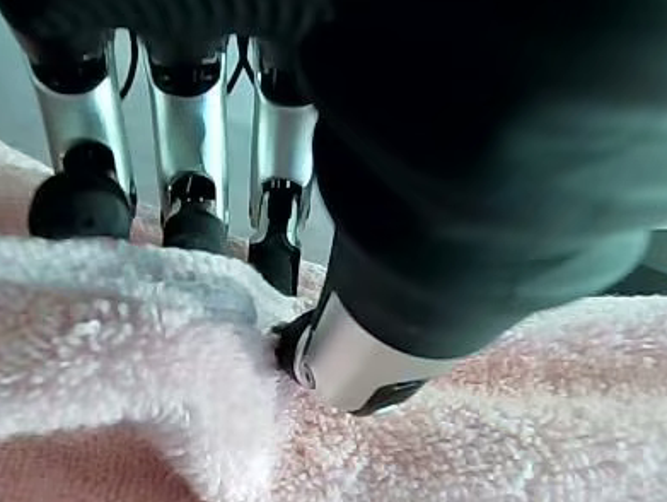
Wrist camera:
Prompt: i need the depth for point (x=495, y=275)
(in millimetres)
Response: Around 68 millimetres.

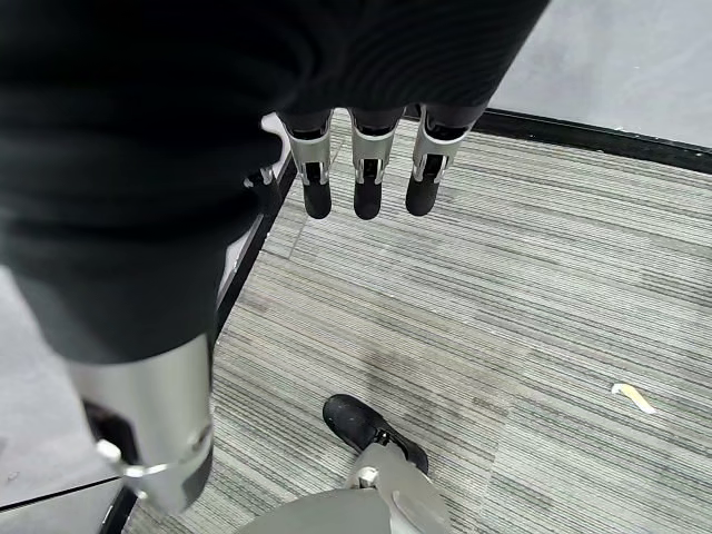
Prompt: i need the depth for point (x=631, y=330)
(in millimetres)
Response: Around 548 millimetres.

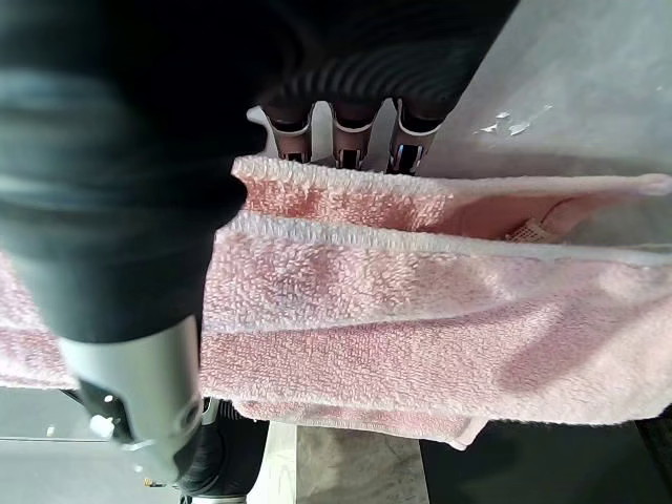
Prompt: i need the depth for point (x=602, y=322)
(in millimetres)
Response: Around 154 millimetres.

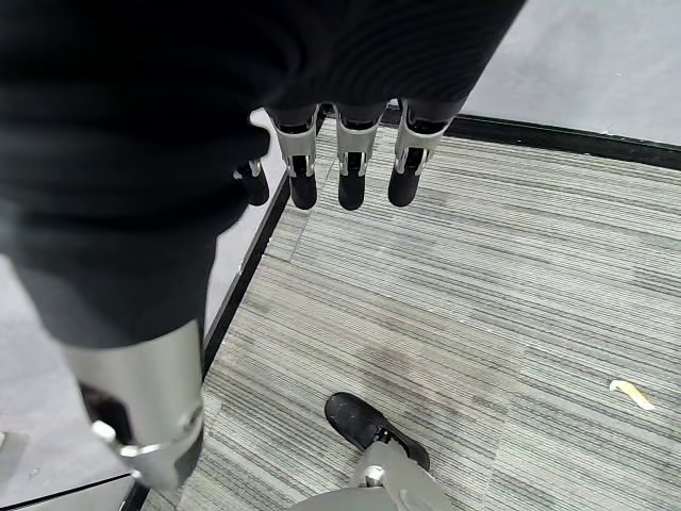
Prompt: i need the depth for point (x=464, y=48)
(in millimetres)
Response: Around 71 millimetres.

